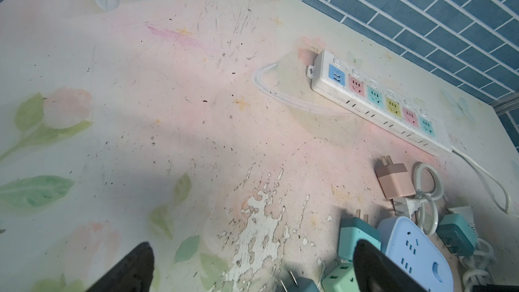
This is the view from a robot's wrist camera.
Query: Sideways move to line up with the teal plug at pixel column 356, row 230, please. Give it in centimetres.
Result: 12.1 cm right, roughly.
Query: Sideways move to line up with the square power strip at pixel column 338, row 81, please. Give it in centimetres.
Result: 14.3 cm right, roughly.
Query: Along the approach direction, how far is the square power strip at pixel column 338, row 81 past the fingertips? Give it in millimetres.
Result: 276 mm in the pointing direction.
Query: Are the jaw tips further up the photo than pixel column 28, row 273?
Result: Yes.
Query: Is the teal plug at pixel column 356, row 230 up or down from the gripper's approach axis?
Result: The gripper should go down.
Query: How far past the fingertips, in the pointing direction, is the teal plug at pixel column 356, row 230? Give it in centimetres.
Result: Roughly 10.0 cm.
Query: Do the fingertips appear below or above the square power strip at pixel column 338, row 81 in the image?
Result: The fingertips appear below the square power strip at pixel column 338, row 81 in the image.
